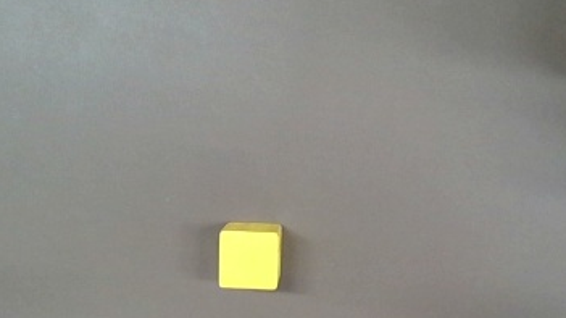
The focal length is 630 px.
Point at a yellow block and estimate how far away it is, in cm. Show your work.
Pixel: (250, 246)
Opposite edges: (248, 287), (251, 223)
Size in the image = √((251 − 248)² + (287 − 223)²) = 64 px
Real size ≈ 5.4 cm
Depth = focal length × real size / size in the image = 630 × 5.4 / 64 = 53.2 cm
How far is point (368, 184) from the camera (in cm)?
55.6
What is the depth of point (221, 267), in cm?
52.2
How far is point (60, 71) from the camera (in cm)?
54.2
